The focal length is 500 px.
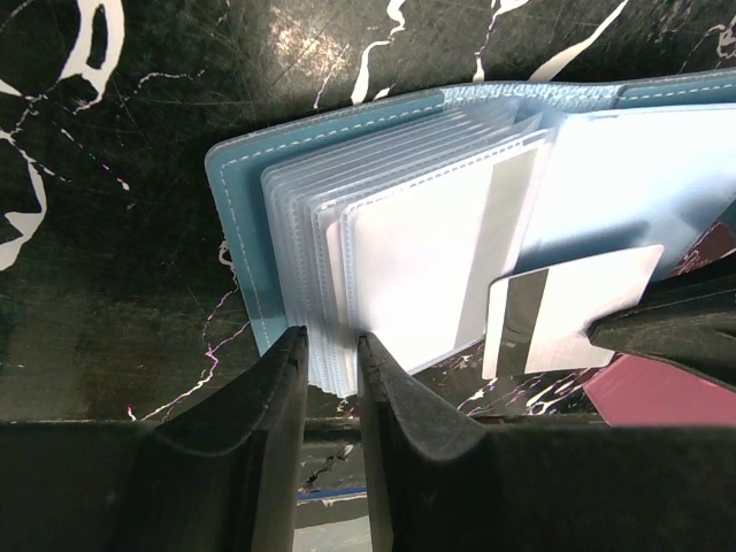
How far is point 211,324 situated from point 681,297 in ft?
0.517

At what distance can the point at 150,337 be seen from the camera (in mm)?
149

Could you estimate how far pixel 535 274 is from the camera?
0.160 meters

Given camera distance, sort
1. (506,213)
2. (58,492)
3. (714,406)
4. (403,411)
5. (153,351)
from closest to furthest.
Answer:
1. (58,492)
2. (403,411)
3. (506,213)
4. (153,351)
5. (714,406)

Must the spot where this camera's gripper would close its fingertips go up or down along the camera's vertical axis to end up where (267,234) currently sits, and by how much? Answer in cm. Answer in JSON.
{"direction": "up", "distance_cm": 3.0}

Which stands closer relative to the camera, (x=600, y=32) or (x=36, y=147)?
(x=36, y=147)

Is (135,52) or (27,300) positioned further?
(27,300)

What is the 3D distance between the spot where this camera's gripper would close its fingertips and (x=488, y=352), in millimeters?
76

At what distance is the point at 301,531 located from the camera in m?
0.372

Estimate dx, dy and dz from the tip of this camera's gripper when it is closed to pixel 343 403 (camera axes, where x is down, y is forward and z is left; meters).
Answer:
(0.040, 0.083, 0.000)

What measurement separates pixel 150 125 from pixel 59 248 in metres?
0.040

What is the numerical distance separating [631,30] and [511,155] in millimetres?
48

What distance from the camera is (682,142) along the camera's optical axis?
0.131 metres

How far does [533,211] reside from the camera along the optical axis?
14.1cm

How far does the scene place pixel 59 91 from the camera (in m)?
0.089

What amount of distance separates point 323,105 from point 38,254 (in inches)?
2.99

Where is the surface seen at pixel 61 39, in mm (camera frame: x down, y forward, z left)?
(-41, 83, 53)

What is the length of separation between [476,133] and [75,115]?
85 mm

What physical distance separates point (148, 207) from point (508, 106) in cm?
8.9

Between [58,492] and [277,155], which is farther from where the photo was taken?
[277,155]

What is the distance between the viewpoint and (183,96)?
3.87 inches

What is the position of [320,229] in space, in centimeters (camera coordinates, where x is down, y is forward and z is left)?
(-1.0, 10.9, 1.1)

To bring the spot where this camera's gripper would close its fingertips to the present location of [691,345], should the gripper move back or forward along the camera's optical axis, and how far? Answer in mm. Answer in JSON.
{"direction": "forward", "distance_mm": 33}

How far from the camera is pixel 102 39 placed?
0.085 metres

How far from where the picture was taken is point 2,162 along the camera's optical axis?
0.094m

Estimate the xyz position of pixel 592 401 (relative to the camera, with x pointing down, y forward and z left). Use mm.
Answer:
(86, 346, -153)

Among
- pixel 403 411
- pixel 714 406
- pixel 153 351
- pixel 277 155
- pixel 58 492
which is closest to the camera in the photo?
pixel 58 492
